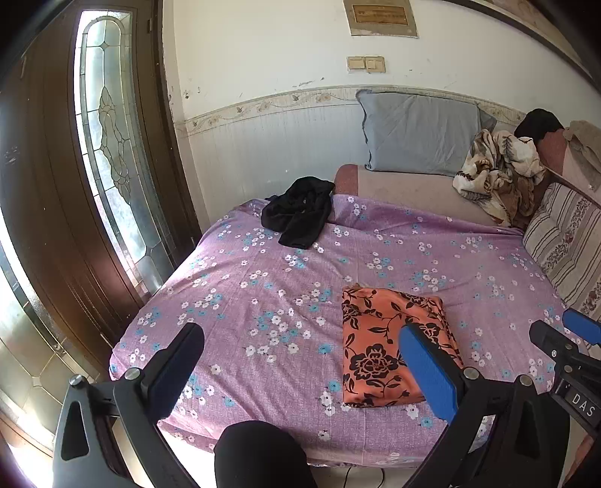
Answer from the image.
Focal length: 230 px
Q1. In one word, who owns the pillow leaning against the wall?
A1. Unknown

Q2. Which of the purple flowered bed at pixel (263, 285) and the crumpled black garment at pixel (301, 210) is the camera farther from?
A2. crumpled black garment

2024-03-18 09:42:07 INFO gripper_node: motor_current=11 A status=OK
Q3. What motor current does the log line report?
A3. The log line reports a motor current of 11 A.

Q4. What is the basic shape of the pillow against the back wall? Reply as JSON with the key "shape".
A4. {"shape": "rectangular"}

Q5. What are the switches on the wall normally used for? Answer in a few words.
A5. Turning lights on and off

